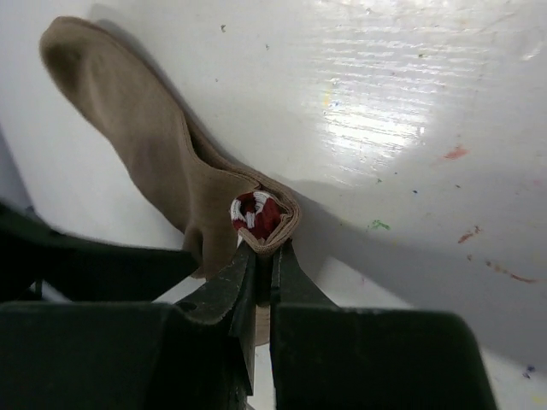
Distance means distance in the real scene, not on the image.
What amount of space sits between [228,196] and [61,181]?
1.019ft

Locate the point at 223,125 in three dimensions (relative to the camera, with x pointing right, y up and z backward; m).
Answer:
(-0.028, 0.038, -0.163)

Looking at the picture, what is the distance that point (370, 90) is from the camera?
0.109m

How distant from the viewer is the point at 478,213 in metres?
0.102

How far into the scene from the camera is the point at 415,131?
0.344ft

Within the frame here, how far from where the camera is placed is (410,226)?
4.70 inches

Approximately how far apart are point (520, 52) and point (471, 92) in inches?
0.53

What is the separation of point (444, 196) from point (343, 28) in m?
0.063

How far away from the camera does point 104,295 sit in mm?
195

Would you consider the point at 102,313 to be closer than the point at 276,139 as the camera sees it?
Yes

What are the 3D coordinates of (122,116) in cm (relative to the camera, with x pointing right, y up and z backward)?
(-10.0, 5.5, -21.1)

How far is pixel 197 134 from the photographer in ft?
0.570

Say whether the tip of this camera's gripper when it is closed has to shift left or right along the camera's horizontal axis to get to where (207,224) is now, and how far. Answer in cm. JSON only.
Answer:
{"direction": "left", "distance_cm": 3.6}

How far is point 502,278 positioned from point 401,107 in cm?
6.3

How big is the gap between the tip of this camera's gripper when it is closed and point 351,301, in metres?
0.047

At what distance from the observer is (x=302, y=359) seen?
3.1 cm

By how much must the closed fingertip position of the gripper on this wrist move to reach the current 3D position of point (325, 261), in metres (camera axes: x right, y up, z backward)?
(0.026, -0.008, -0.005)

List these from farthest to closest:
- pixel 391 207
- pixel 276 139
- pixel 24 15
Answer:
pixel 24 15 > pixel 276 139 > pixel 391 207

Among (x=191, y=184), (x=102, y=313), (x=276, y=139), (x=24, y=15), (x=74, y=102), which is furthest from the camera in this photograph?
(x=24, y=15)

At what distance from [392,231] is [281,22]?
86 mm

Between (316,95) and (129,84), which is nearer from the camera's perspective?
(316,95)

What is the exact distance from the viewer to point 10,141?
1.556 ft

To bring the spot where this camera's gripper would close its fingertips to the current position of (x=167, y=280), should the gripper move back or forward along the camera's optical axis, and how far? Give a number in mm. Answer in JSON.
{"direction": "forward", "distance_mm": 44}

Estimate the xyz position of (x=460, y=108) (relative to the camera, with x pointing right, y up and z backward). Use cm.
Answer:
(5.1, 2.7, -9.4)

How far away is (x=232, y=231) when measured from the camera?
0.188 metres

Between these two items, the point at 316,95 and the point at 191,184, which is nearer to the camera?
the point at 316,95

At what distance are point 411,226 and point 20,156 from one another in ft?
1.799
